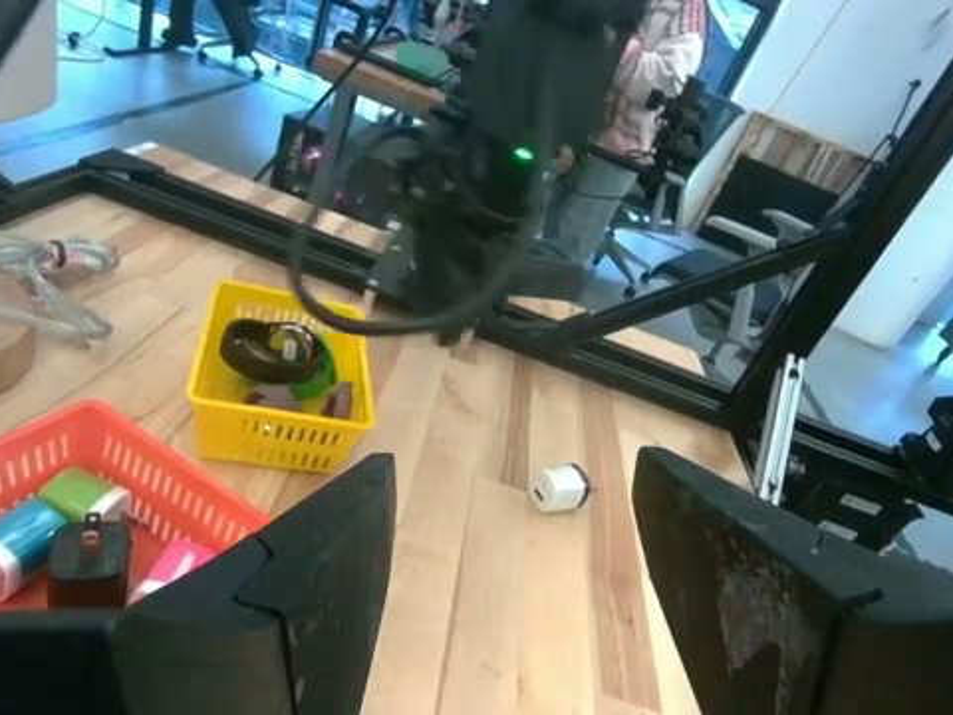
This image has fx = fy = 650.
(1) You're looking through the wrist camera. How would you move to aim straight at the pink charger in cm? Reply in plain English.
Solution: Move 15.0 cm left and 14.0 cm down to align with the pink charger.
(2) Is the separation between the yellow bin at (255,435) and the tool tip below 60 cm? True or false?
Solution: true
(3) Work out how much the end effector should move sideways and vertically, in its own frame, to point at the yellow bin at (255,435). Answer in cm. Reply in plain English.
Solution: Aligning the claw with the yellow bin at (255,435) in the end effector's frame takes 14.3 cm left and 12.5 cm down.
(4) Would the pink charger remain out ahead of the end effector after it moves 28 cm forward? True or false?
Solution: false
